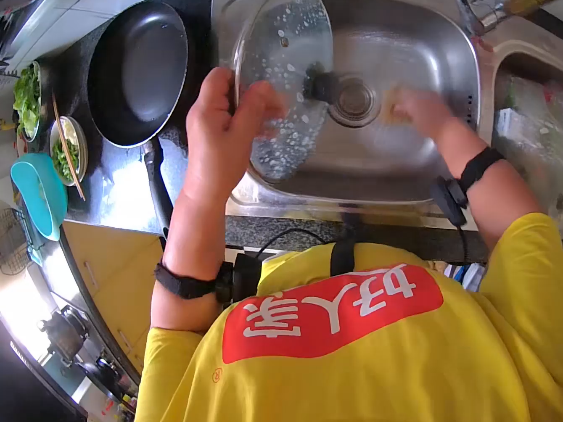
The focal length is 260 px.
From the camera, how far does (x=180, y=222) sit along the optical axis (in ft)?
0.744

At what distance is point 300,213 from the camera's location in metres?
0.420

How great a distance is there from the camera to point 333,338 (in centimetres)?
18.9

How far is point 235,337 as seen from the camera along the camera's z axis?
0.662ft

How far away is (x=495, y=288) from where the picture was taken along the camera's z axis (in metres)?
0.163

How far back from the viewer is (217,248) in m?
0.235

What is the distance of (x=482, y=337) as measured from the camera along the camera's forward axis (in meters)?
0.121

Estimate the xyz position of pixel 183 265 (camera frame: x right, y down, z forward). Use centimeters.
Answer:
(-9.6, 5.2, 23.5)

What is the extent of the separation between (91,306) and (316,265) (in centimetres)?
111.0

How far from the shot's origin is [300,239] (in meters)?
0.439

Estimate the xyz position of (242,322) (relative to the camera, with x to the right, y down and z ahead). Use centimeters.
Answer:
(-3.7, 9.9, 21.5)

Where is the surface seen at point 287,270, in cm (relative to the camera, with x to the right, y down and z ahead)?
(0.7, 7.6, 33.0)

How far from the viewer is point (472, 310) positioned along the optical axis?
0.142 m
